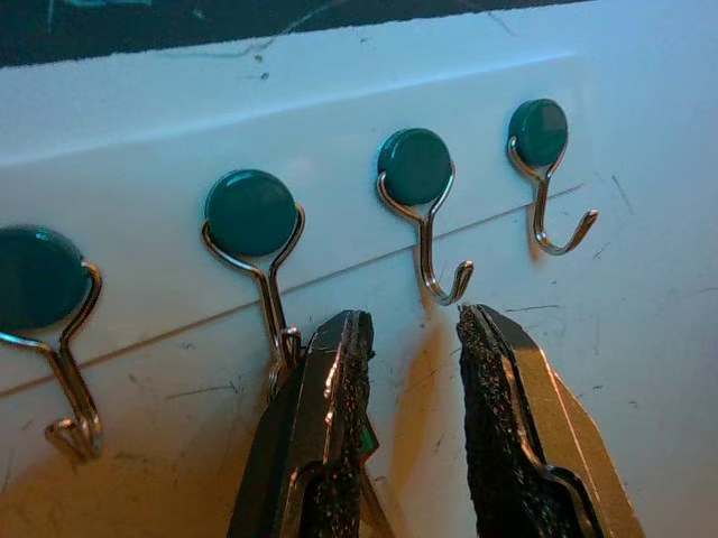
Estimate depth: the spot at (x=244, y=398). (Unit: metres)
Depth: 0.106 metres.
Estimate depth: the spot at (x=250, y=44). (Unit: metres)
Depth: 0.095 metres.
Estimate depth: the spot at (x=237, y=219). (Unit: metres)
Depth: 0.093 metres.
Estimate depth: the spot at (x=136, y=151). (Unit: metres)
Depth: 0.087 metres.
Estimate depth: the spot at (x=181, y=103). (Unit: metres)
Depth: 0.090 metres.
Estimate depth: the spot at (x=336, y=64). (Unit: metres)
Depth: 0.103 metres.
